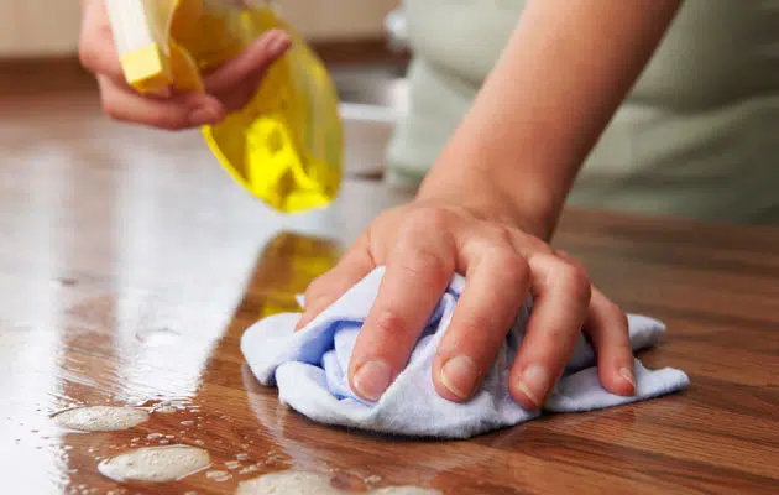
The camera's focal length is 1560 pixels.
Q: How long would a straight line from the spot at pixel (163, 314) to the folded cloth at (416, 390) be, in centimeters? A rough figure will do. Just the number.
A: 22
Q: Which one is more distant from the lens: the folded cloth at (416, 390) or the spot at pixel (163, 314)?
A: spot at pixel (163, 314)
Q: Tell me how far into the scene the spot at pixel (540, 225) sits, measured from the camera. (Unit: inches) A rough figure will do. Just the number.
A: 32
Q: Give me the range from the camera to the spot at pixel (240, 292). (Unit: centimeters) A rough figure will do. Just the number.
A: 89
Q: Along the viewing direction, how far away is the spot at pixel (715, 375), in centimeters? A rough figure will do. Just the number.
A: 75
